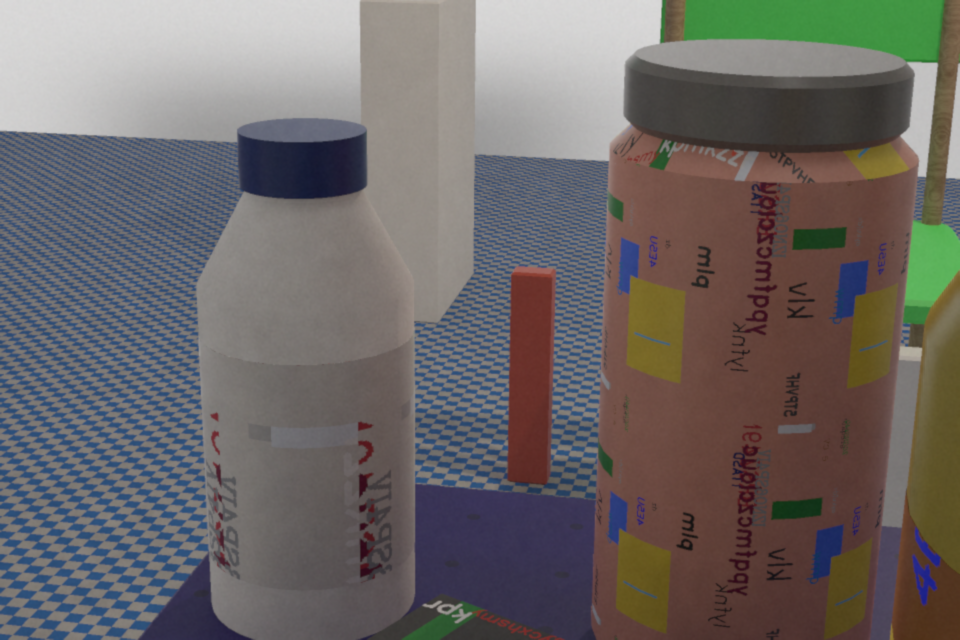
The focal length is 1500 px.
distance the bottle located at (307, 394) and the jar located at (750, 339)
Measure in centimetres. No need to be exact. Tell me briefly.
Answer:
About 10 centimetres apart.
Checking: how far is the bottle located at (307, 394) from my camera right now in centimetres? No need to be exact. Tell me briefly.
Answer:
34 centimetres, roughly.
How far from the camera would you say the surface at (148, 329) is in centimetres? No need to be exact. Tell me briefly.
Answer:
311 centimetres or so.
More than 10 centimetres between the camera and the surface at (807, 60)? Return a boolean.
Answer:
true
What is the depth value of the jar located at (750, 339) in centimetres? No need to be exact. Tell me briefly.
Answer:
Approximately 30 centimetres.
Could you figure out which of the surface at (665, 189) and the surface at (255, 525) is farther away? Answer in a sentence.
Answer:
The surface at (255, 525) is more distant.
How far is the surface at (597, 164) from me, looking through this camera in centimetres? No need to be exact. Answer in a sentence.
Answer:
I'd say 473 centimetres.
Which object lies further away from the lens, the surface at (479, 492) or the surface at (770, 598)? Answer in a sentence.
Answer:
The surface at (479, 492) sits farther back.
